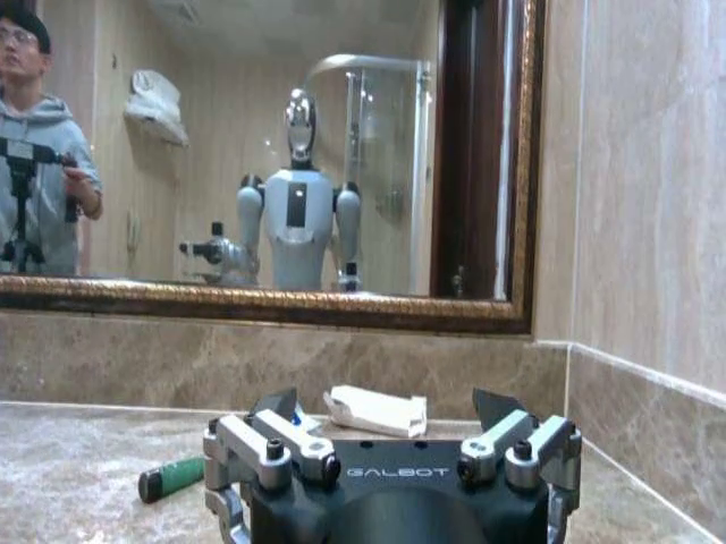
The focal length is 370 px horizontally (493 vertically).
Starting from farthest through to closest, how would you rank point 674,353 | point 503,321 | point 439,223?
1. point 439,223
2. point 503,321
3. point 674,353

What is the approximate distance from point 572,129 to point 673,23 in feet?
0.688

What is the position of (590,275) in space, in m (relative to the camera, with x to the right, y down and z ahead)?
(0.419, -0.003, 0.695)

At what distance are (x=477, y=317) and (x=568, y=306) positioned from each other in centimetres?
19.6

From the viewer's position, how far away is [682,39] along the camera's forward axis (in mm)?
527

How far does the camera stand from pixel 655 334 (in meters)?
0.545

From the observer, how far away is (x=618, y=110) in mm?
641

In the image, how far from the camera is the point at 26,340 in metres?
0.677

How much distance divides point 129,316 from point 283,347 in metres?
0.287

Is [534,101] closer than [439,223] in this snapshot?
Yes

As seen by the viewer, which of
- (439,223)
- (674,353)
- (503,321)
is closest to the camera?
(674,353)

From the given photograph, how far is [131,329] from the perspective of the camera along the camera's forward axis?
0.685 meters

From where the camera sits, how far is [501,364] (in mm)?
725

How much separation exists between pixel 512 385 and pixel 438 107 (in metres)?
1.419

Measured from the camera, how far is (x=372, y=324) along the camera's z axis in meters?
0.709

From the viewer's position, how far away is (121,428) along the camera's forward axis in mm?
607

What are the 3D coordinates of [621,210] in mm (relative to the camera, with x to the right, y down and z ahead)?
(430, -87, 627)

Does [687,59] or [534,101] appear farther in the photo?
[534,101]

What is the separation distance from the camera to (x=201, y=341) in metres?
0.692

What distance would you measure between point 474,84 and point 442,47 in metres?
0.209

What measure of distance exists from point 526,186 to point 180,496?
69.2 cm

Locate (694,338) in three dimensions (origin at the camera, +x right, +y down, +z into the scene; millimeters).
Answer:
(429, 59, 484)
